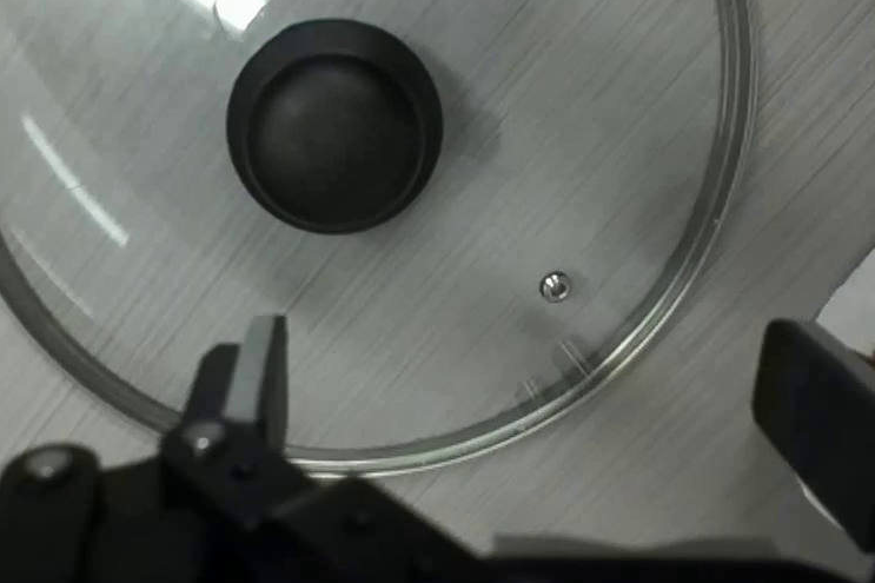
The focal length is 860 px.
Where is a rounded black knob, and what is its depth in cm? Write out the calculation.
Pixel: (333, 116)
Endpoints: (227, 126), (441, 126)
Size in pixels = 441 − 227 = 214 px
True size ≈ 5.6 cm
Depth = focal length × true size / size in pixels = 860 × 5.6 / 214 = 22.5 cm
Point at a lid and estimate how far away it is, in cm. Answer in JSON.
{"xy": [343, 57], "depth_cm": 21.6}
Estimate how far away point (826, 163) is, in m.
0.275
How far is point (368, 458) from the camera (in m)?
0.305
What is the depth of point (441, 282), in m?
0.286
